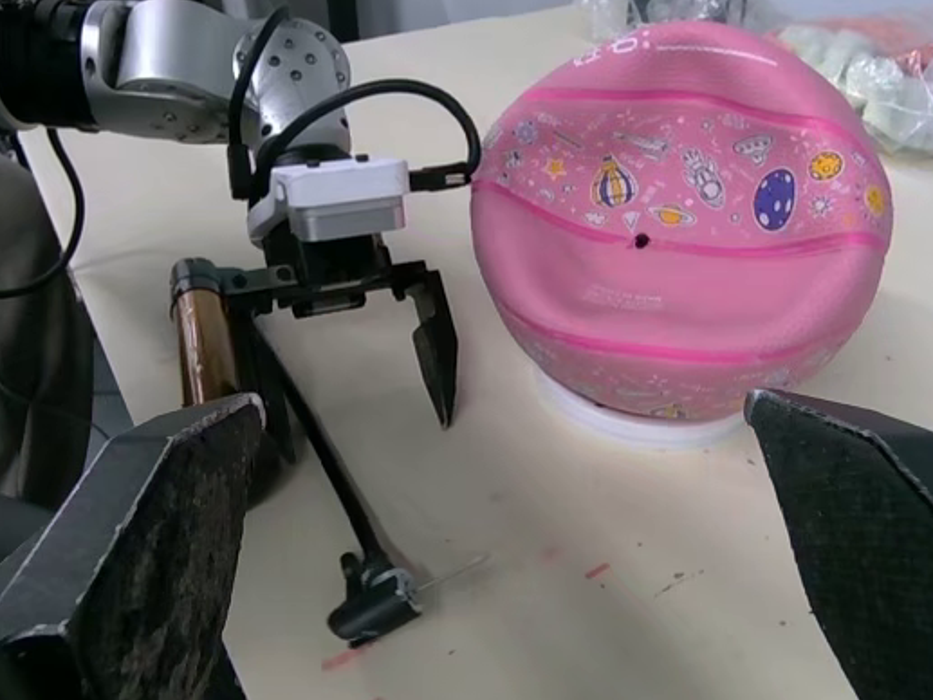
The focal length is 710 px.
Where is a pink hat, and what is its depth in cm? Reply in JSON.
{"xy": [683, 213], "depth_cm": 28.8}
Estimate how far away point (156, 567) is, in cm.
6.6
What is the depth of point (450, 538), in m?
0.27
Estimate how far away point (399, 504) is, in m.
0.29
